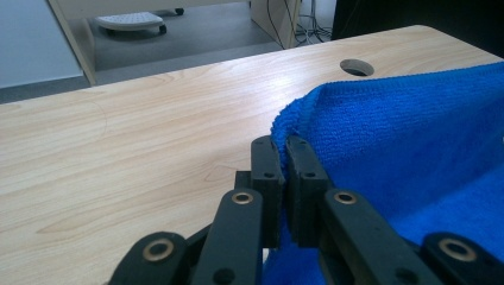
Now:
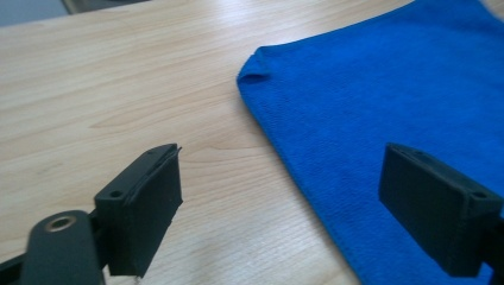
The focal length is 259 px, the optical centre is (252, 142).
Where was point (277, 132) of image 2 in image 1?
hidden
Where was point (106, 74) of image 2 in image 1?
[68, 166]
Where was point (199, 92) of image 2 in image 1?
[153, 191]
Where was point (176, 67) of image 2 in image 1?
[137, 160]
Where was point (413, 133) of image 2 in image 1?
hidden
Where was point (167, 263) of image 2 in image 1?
out of view
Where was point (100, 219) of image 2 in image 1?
on the gripper
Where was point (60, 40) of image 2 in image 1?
[32, 125]
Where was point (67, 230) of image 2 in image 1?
on the gripper
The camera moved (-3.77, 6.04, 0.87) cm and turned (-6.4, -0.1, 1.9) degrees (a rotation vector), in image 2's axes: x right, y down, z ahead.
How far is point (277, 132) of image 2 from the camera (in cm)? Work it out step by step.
Same point in image 1: hidden, so can't triangulate
Estimated depth ≈ 17.9 cm
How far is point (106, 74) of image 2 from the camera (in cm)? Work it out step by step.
Same point in image 1: (68, 166)
Lens distortion: small
With the camera's turn undone = (68, 166) rotated by (6.4, 0.1, -1.9) degrees = (70, 143)
Shift in y = 143 − 74 = 69 px
Pixels from centre = 143 − 142 = 1 px
Depth = (focal length × move down − pixels from centre × move ahead) / shift = (259 × 6.04 − 1 × 0.87) / 69 = (1564.36 − 0.87) / 69 = 1563.49 / 69 = 22.7 cm
